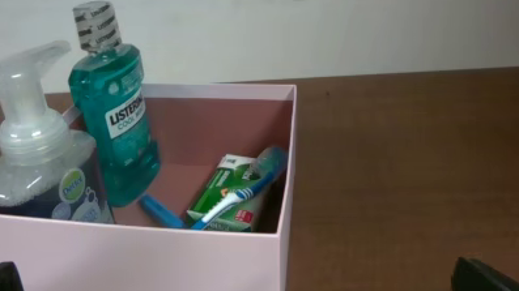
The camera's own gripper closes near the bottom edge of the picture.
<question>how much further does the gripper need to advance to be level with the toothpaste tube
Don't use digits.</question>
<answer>two hundred forty-nine millimetres</answer>
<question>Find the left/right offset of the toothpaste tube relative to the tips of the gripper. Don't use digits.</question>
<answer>right six millimetres</answer>
